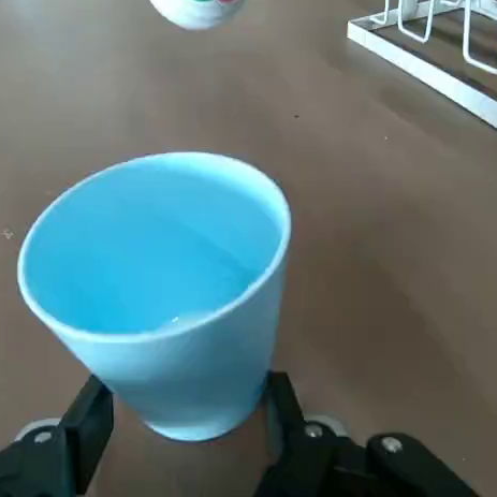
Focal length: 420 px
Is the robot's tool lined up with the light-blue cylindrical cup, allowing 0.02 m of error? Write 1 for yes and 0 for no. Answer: 0
